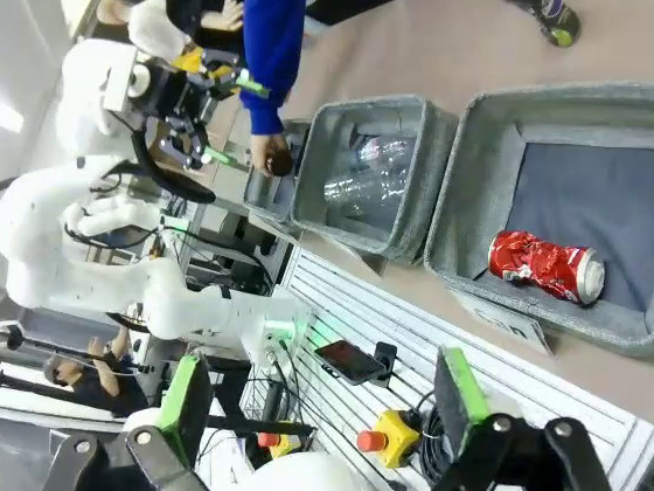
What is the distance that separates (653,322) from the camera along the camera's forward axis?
0.289 metres

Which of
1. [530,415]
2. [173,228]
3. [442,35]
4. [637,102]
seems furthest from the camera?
[173,228]

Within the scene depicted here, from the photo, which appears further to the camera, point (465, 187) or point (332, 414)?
point (332, 414)

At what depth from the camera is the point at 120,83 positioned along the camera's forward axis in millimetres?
410

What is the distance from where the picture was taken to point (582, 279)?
0.334 meters

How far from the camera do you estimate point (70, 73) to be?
0.500 meters

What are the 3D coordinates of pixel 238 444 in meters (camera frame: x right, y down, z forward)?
(-0.214, 0.489, 0.943)

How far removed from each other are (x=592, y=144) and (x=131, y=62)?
20.34 inches

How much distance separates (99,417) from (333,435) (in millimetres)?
3161

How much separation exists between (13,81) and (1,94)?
0.234 meters

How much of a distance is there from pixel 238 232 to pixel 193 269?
1.422ft

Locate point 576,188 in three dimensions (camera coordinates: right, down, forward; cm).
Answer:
(27.1, -6.2, 40.2)

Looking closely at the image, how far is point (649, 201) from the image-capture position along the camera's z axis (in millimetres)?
325

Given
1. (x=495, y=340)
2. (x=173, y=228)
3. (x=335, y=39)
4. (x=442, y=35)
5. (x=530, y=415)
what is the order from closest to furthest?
1. (x=495, y=340)
2. (x=530, y=415)
3. (x=442, y=35)
4. (x=335, y=39)
5. (x=173, y=228)

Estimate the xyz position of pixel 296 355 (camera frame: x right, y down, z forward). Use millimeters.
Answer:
(-77, 277, 1035)

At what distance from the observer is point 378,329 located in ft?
2.749

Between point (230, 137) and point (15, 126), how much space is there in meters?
3.149

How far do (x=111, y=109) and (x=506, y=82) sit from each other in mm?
514

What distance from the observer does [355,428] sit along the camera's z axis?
2.614 ft

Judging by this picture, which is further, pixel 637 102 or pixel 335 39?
pixel 335 39

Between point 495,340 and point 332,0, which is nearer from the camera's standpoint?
point 495,340

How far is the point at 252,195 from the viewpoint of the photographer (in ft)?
3.437

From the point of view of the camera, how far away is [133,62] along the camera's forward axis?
411mm
